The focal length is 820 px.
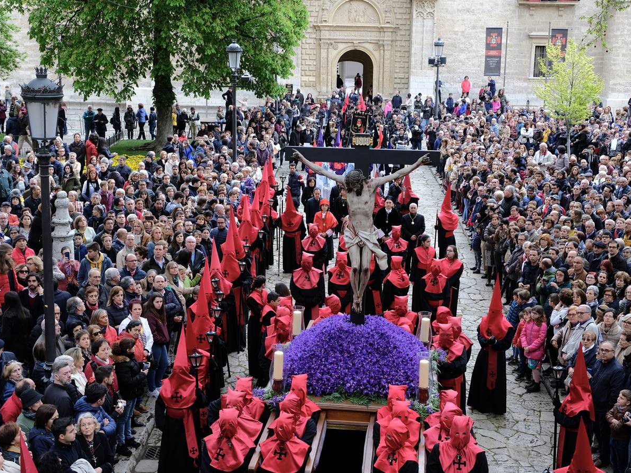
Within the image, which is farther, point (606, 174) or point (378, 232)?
point (606, 174)

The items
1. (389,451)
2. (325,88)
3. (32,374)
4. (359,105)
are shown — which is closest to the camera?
(389,451)

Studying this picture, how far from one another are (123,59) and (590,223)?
1831 cm

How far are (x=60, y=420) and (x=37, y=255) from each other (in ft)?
23.8

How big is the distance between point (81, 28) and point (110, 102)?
13.6 meters

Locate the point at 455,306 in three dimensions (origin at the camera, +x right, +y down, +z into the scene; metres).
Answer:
(2.52, 1.26, 14.85)

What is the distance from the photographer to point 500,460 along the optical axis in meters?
10.6

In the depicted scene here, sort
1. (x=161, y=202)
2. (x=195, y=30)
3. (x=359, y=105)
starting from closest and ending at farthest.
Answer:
(x=161, y=202) → (x=195, y=30) → (x=359, y=105)

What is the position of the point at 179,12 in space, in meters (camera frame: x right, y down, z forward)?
(-4.55, -7.47, 27.50)

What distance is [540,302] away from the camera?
13.5m

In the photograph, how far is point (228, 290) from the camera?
12987 millimetres

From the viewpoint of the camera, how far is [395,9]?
45218 mm

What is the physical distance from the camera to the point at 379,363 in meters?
9.85

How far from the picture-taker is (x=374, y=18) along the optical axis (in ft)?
149

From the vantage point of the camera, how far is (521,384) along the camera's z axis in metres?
12.9

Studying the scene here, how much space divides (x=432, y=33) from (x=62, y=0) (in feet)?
74.7

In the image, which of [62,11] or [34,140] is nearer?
[34,140]

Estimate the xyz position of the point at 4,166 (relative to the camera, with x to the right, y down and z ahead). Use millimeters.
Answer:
(-7357, -1661, 19526)

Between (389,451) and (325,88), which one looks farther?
(325,88)

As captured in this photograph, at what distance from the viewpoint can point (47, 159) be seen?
9.67m

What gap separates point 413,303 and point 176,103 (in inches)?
930

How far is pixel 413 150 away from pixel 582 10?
38.1 meters

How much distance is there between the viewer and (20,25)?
41427mm
